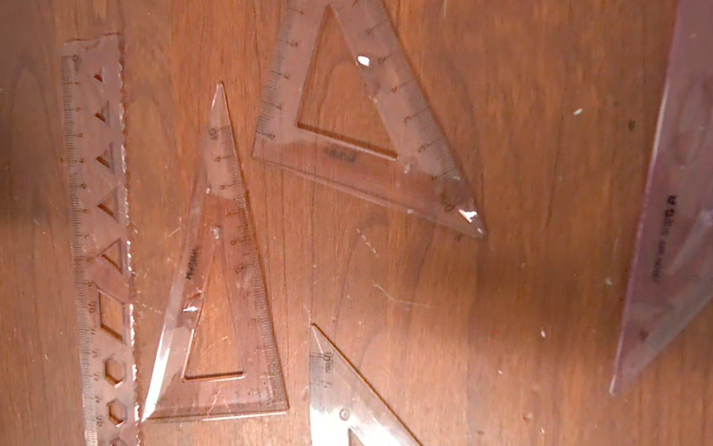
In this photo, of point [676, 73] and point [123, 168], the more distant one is point [123, 168].
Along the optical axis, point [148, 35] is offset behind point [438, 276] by 2.7 centimeters.
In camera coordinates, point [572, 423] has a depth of 13.9 centimeters.
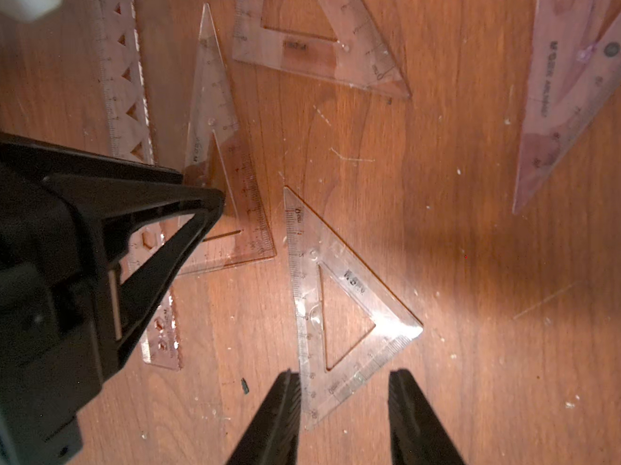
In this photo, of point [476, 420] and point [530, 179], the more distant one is point [476, 420].
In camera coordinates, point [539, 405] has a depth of 12.0 centimeters.
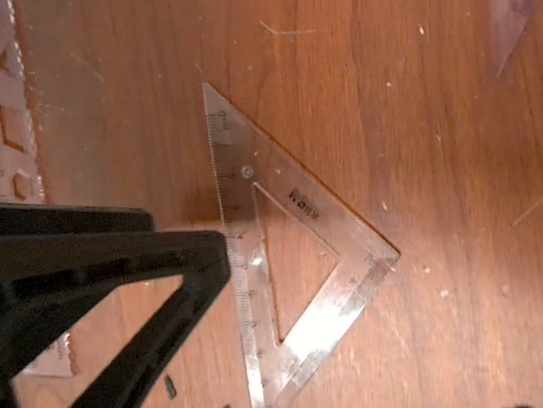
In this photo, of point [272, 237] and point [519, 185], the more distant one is point [272, 237].
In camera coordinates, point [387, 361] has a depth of 16.2 centimeters.
